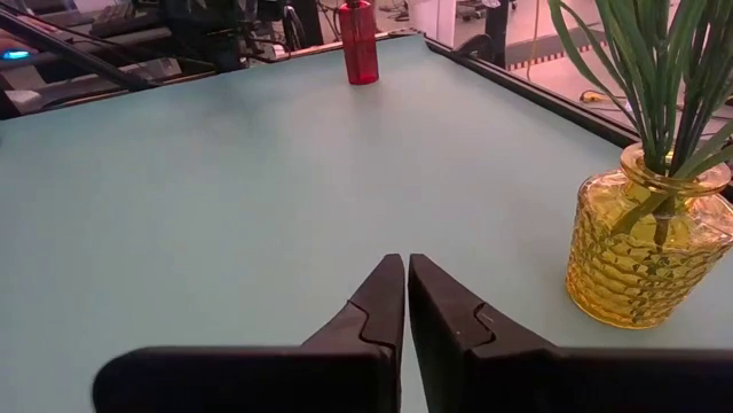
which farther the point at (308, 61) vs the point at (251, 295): the point at (308, 61)
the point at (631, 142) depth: 36.8cm
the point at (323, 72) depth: 66.1cm
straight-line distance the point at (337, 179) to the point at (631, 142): 29.9cm
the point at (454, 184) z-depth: 35.8cm
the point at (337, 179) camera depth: 38.6cm
